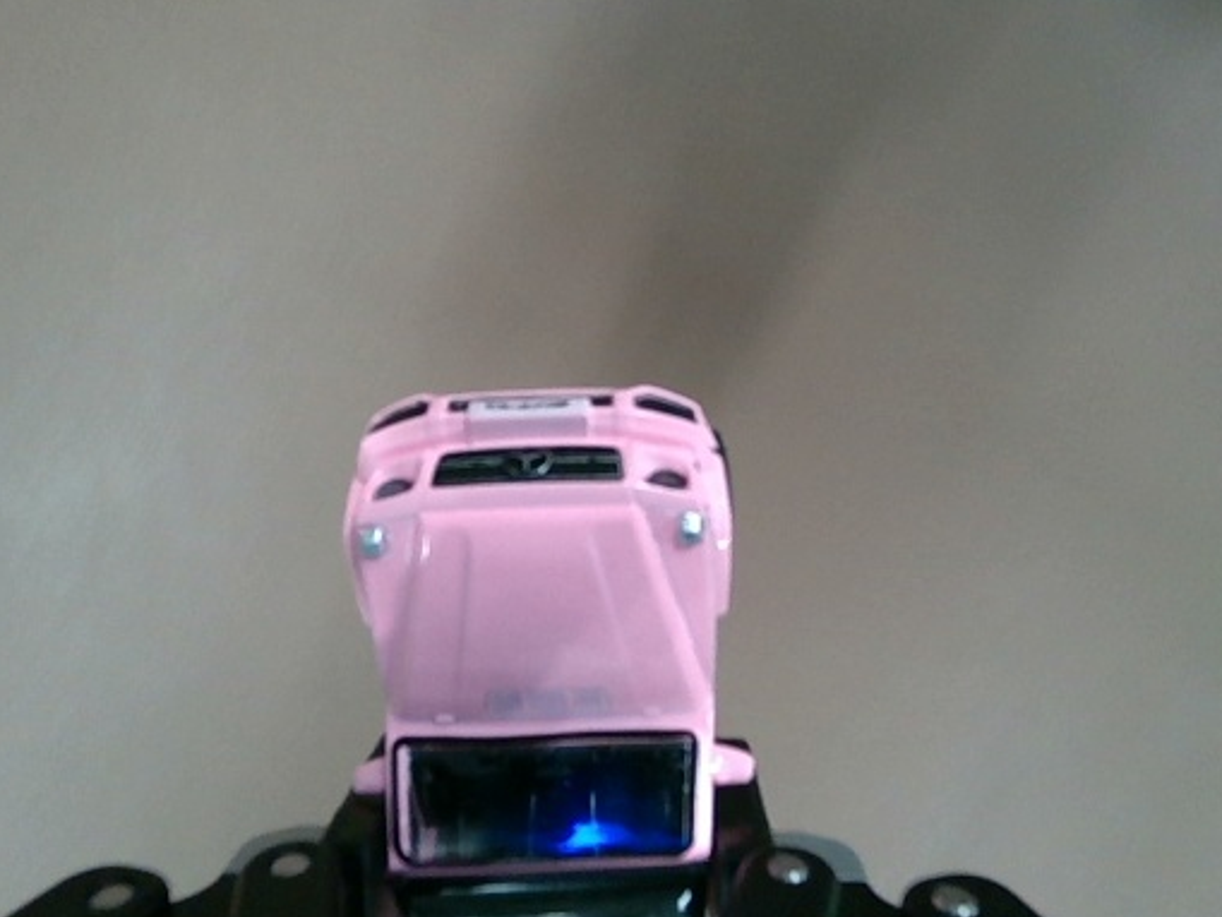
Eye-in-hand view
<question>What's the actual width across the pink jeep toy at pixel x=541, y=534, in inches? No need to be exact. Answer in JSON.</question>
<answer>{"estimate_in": 2}</answer>
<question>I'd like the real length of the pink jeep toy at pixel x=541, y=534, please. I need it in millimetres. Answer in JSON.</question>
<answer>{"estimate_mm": 65}</answer>
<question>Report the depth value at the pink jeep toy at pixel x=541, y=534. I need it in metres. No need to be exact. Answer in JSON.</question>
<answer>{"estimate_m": 0.12}</answer>
